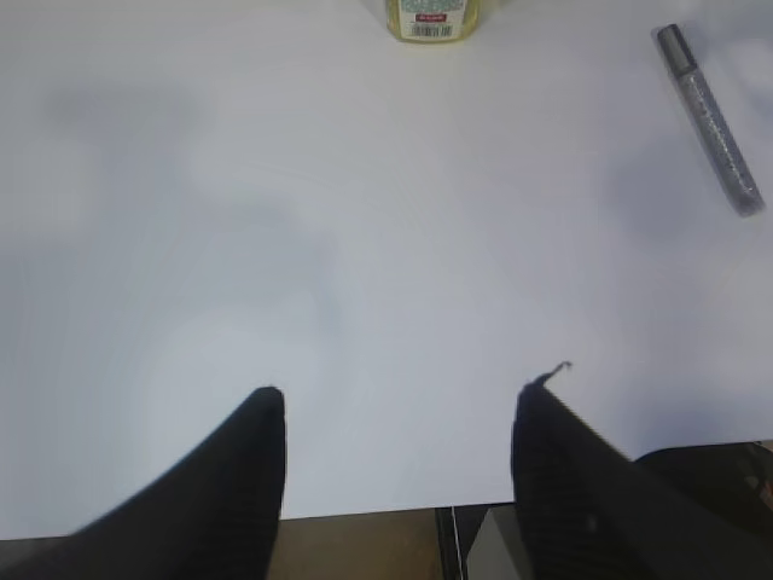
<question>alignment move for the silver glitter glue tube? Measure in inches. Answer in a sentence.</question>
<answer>The end effector points straight at the silver glitter glue tube after shifting 7.8 inches to the right and 1.0 inches up.</answer>
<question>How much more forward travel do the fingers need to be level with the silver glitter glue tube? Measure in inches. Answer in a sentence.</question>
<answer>Depth-wise, along the approach, the silver glitter glue tube lies in front of the fingers by 11.2 inches.</answer>
